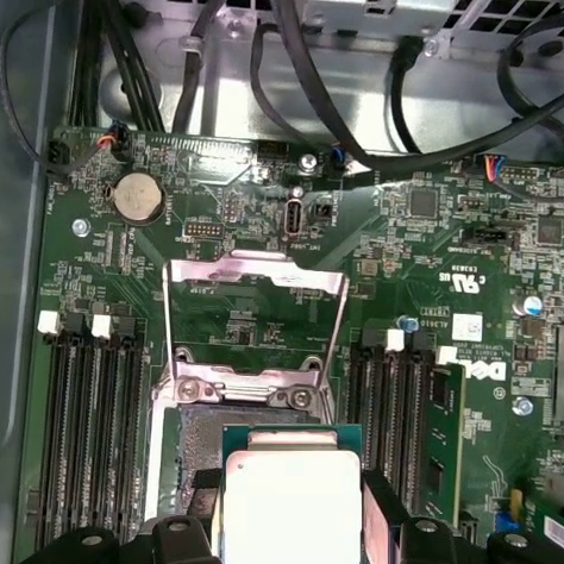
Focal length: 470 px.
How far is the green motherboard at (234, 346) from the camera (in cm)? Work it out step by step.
Real size ≈ 22.5 cm
Opposite edges: (33, 346), (557, 346)
Size in the image = 557 − 33 = 524 px
Depth = focal length × real size / size in the image = 470 × 22.5 / 524 = 20.2 cm
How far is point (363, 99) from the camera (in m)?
0.221
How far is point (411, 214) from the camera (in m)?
0.206
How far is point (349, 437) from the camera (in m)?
0.154
